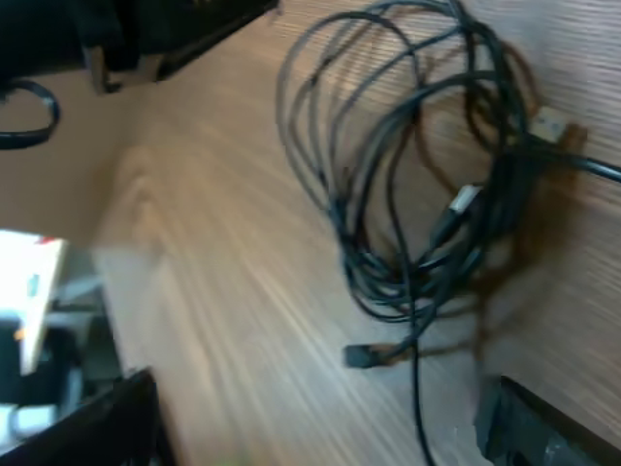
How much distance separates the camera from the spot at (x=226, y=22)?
18.1 cm.
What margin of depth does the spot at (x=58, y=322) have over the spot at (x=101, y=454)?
220.0 cm.
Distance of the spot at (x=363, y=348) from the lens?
23.7 cm.
